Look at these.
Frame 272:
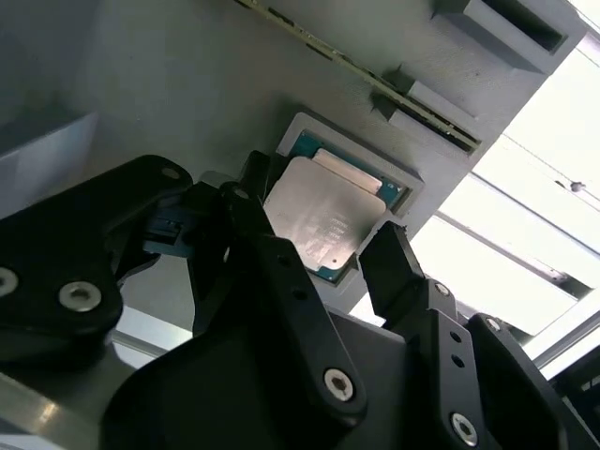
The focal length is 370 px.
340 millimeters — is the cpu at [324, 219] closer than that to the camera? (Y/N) Y.
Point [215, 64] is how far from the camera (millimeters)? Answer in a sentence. Seen from the camera, point [215, 64] lies at a depth of 134 millimeters.
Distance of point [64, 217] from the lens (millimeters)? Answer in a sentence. Seen from the camera, point [64, 217] lies at a depth of 74 millimeters.
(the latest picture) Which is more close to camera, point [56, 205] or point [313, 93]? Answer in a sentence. Comparing point [56, 205] and point [313, 93], the smaller distance from the camera belongs to point [56, 205].
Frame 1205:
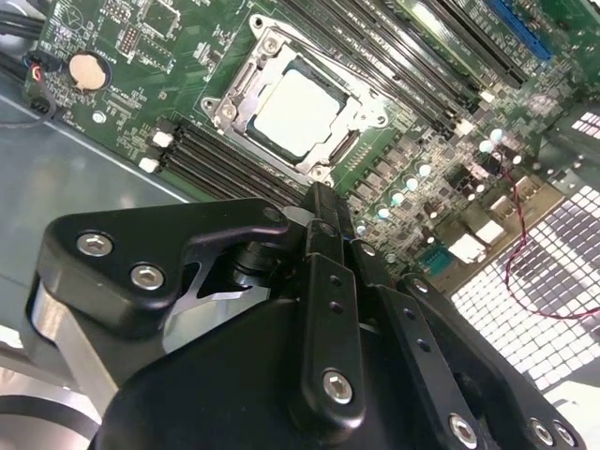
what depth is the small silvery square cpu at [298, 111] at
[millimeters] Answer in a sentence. Along the camera's viewing axis, the small silvery square cpu at [298, 111] is 229 millimeters out.
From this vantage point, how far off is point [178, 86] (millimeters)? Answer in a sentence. The distance between the lens and point [178, 86] is 227 millimeters.
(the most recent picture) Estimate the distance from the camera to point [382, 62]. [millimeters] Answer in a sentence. The z-distance from the camera to point [382, 62] is 222 millimeters.
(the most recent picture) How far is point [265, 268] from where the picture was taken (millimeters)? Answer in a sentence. By my estimate, point [265, 268] is 110 millimeters from the camera.
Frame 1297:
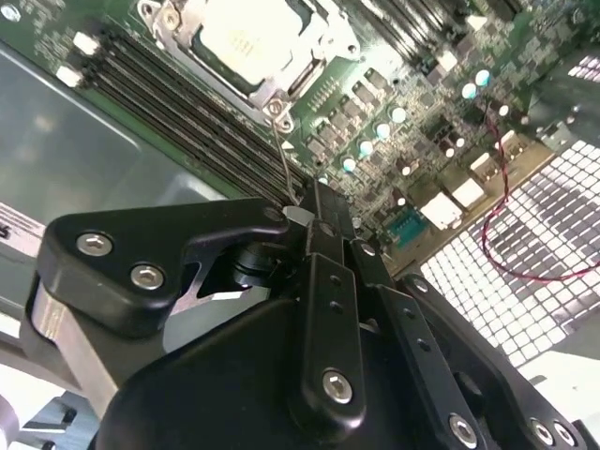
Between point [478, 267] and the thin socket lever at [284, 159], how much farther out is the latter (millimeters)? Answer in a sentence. The depth of the thin socket lever at [284, 159] exceeds that of point [478, 267] by 32 millimeters.
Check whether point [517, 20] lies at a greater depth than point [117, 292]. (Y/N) Y.
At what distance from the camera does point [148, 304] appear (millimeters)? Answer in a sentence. Point [148, 304] sits 66 millimeters from the camera.
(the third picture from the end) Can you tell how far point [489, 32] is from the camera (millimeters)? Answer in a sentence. Point [489, 32] sits 107 millimeters from the camera.
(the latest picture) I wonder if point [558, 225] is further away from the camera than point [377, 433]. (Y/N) Y.
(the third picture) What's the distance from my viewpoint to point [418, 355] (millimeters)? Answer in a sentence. Point [418, 355] has a depth from the camera of 78 millimeters.
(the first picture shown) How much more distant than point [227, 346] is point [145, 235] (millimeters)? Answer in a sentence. The extra depth of point [145, 235] over point [227, 346] is 26 millimeters.
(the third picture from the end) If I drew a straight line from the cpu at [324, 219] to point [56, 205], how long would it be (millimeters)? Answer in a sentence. The straight-line distance between the cpu at [324, 219] and point [56, 205] is 94 millimeters.
